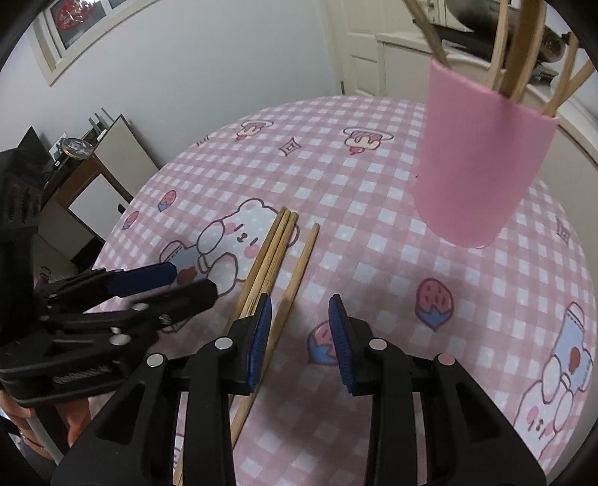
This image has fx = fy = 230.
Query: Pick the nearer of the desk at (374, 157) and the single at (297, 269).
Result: the single
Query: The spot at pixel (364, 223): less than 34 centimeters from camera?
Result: yes
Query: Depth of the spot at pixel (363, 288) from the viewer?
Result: about 13.6 centimeters
